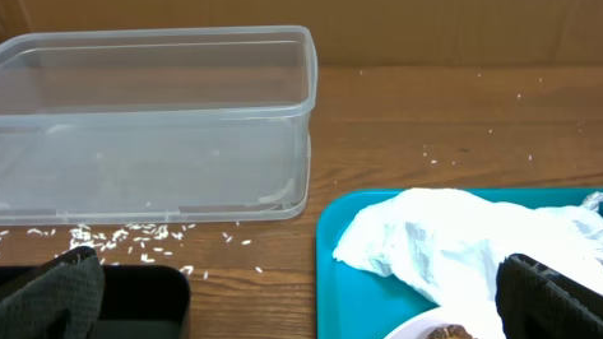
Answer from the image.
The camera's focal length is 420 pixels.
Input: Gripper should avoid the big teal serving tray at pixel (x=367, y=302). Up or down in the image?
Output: up
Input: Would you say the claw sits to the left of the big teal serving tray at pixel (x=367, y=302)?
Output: yes
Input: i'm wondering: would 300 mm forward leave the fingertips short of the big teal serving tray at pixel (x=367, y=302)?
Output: no
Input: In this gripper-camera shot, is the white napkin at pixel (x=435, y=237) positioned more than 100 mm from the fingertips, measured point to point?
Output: yes
